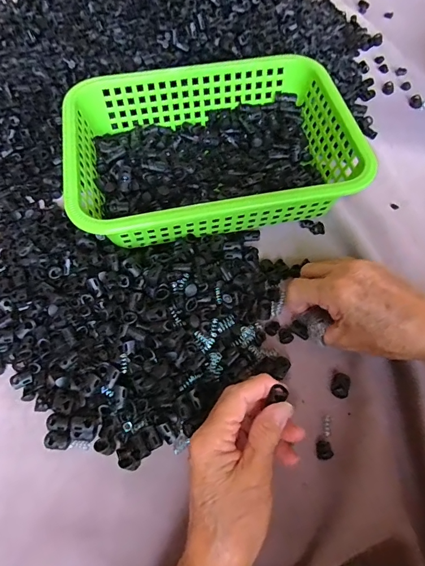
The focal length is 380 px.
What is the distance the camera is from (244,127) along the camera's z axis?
463 millimetres

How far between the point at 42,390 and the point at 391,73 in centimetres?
68.4

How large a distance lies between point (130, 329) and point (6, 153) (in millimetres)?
335

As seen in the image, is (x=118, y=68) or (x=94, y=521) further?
(x=118, y=68)

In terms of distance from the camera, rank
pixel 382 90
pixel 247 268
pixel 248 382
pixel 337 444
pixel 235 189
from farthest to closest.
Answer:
1. pixel 382 90
2. pixel 235 189
3. pixel 247 268
4. pixel 337 444
5. pixel 248 382

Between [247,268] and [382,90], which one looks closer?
[247,268]

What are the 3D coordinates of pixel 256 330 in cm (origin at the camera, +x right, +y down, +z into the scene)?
(4.2, 4.6, 36.4)

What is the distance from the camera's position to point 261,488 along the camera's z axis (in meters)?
0.241

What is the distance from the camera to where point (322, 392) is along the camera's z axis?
334 mm

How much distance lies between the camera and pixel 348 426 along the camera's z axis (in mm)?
311

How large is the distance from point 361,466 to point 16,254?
39.0 cm

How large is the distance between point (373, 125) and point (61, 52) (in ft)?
1.462

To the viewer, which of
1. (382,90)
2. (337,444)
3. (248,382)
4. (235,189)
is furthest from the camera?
(382,90)

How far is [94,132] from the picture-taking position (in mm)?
455

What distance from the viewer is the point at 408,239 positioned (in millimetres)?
411

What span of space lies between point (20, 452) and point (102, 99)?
1.251 ft

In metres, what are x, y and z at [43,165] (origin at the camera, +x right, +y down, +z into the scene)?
(-0.222, -0.154, 0.495)

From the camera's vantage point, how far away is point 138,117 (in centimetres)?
46.7

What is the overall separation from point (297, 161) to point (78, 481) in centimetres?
40.0

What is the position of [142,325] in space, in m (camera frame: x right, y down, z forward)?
(-0.063, 0.038, 0.335)

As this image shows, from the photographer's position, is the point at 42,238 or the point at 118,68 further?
the point at 118,68

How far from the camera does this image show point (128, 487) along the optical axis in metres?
0.300

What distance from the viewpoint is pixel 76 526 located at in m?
0.291
